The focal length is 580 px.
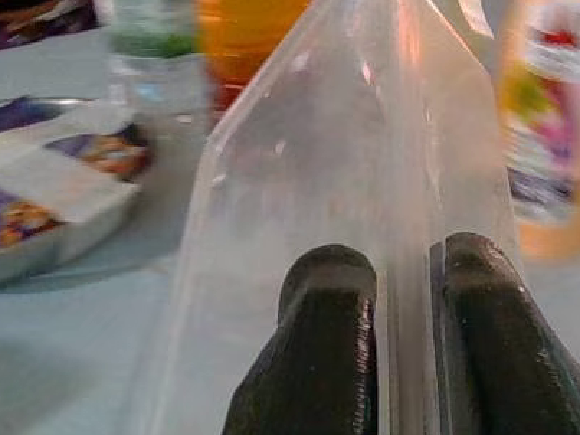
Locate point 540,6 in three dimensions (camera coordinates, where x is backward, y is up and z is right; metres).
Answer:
(-0.199, 0.075, 0.089)

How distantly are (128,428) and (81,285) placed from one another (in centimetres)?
8.4

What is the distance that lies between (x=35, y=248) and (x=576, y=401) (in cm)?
22.4

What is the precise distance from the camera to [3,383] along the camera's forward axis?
218 millimetres

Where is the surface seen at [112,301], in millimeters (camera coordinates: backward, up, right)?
(-250, -35, -73)

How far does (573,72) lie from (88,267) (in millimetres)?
214

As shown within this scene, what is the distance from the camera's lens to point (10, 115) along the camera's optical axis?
34.1 centimetres

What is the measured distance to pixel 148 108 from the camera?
1.144 ft

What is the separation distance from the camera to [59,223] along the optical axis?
24.4 cm

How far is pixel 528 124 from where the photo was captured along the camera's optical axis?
0.716ft

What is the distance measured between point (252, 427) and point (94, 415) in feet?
0.526

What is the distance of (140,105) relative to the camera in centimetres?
35.1

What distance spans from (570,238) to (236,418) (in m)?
0.208

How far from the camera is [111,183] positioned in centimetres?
26.8

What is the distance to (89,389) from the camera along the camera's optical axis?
211 mm

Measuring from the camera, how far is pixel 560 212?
22.7 centimetres

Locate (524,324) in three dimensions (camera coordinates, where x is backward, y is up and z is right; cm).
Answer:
(-6.7, -1.3, 2.8)

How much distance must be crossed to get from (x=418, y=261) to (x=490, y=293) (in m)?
0.024
